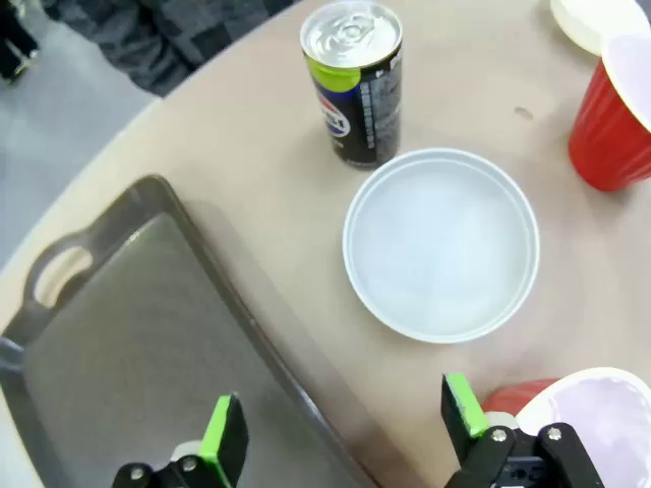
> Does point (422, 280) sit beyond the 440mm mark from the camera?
no
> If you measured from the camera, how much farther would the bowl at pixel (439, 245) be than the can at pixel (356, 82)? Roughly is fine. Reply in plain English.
Estimated 77mm.
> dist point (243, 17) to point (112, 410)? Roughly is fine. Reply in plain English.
About 417mm, straight-line.
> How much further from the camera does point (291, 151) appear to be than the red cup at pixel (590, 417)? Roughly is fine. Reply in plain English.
139mm.
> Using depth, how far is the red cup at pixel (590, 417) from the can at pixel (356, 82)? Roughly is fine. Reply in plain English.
~207mm
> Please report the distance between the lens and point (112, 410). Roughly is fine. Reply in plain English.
Point (112, 410) sits about 252mm away.
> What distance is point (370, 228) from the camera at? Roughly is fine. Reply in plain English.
Maybe 235mm.
